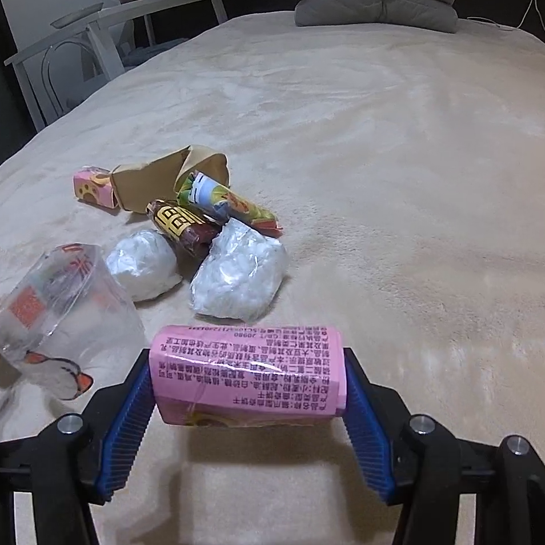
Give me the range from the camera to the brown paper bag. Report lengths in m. 0.275 m
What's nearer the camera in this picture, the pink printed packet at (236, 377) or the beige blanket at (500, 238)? the pink printed packet
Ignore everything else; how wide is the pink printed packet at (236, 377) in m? 0.032 m
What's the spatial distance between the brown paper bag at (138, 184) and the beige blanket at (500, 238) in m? 0.283 m
